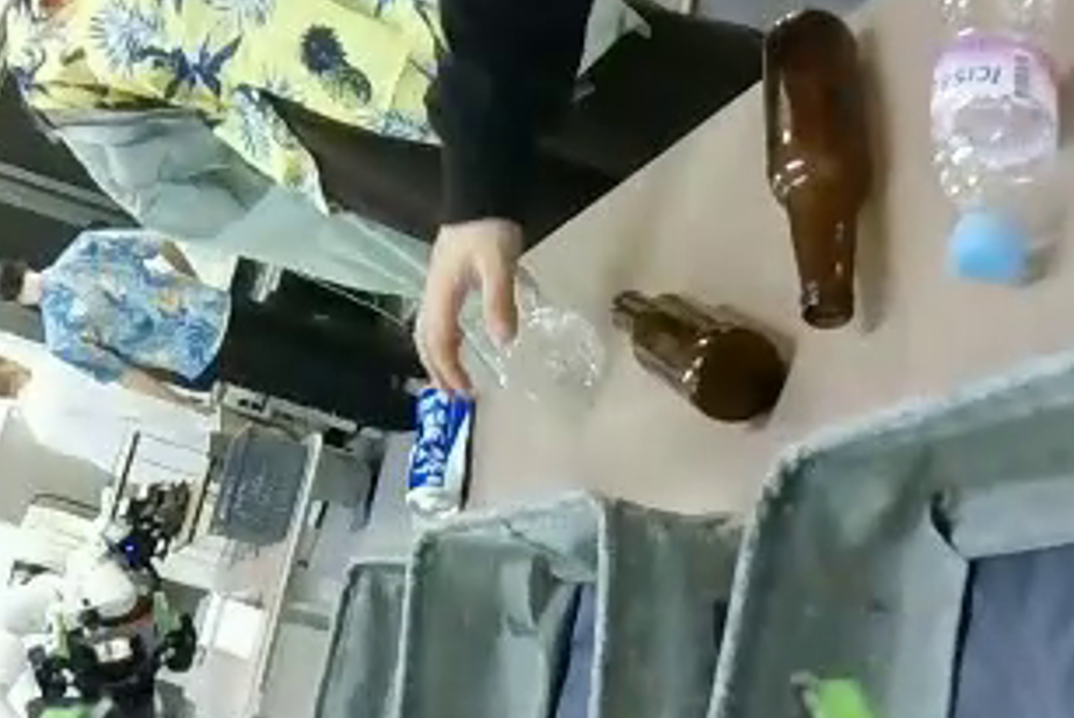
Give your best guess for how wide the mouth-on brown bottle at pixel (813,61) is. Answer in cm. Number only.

5.3

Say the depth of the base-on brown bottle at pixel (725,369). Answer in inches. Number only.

25.7

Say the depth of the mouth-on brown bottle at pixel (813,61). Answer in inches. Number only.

25.3

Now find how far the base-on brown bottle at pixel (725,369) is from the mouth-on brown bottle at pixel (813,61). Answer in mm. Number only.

173

